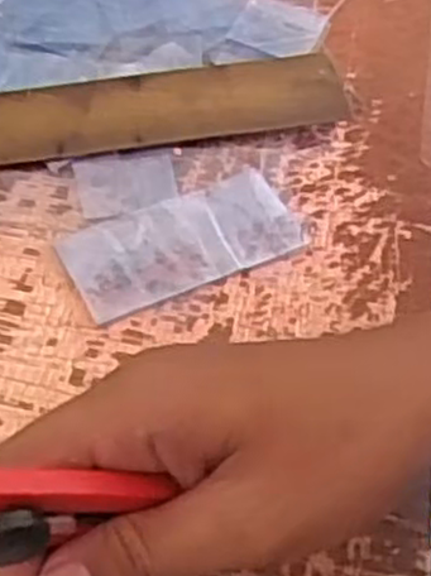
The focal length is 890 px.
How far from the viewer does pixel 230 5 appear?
51.7cm

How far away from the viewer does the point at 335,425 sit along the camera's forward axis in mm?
251

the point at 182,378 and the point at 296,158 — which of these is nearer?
the point at 182,378

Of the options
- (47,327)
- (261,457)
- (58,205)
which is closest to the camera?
(261,457)

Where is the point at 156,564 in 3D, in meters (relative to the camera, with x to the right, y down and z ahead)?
(-0.017, 0.076, 0.251)

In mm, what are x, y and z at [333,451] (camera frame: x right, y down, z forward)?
(32, 45, 249)

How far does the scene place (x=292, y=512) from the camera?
0.808 feet

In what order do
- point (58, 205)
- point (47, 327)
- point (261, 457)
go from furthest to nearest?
1. point (58, 205)
2. point (47, 327)
3. point (261, 457)

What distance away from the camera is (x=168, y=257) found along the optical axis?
0.40 metres

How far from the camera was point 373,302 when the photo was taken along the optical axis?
394 millimetres

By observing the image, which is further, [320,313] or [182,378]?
[320,313]

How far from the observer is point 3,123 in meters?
0.44

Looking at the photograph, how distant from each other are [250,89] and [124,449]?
0.846 feet

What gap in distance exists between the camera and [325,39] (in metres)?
0.51

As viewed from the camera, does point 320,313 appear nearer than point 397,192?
Yes

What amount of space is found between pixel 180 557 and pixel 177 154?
23.6 cm

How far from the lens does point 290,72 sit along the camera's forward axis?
469 millimetres

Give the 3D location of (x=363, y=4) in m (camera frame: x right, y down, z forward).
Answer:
(0.089, -0.171, 0.534)

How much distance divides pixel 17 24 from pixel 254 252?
20.2cm

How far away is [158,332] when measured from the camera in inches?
14.81

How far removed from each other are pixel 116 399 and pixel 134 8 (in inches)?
12.53

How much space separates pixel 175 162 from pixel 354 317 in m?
0.12

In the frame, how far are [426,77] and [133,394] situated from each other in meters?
0.31
